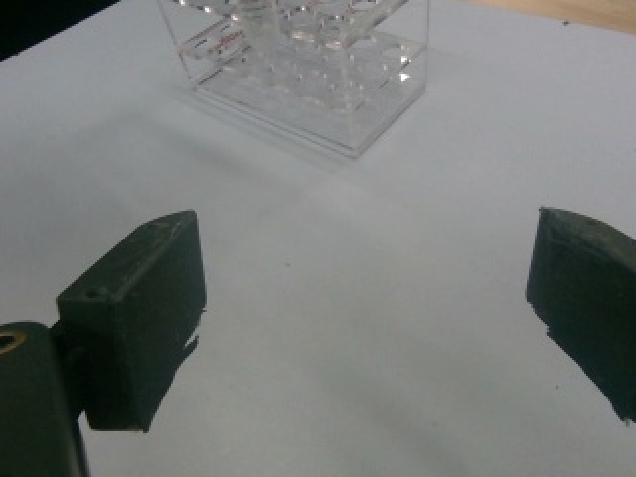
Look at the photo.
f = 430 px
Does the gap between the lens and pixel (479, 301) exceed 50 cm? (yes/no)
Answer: No.
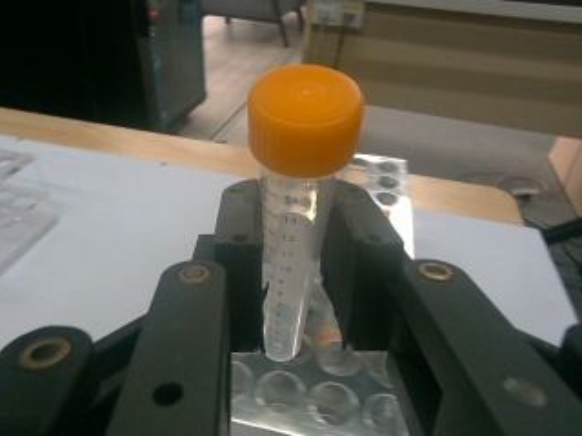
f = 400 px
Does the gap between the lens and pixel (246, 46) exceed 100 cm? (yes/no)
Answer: Yes.
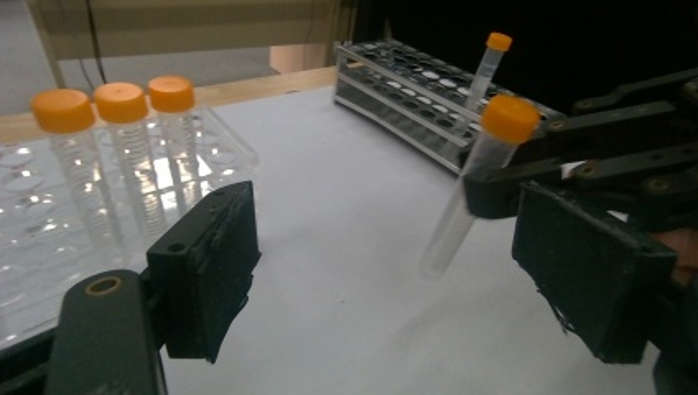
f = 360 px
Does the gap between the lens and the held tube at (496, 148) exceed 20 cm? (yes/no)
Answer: No.
